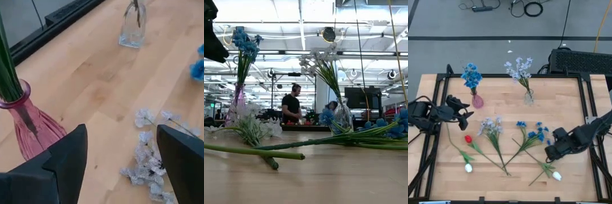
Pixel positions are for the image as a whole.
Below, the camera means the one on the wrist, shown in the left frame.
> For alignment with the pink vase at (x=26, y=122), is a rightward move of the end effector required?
No
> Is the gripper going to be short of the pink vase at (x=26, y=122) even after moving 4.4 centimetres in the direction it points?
Yes
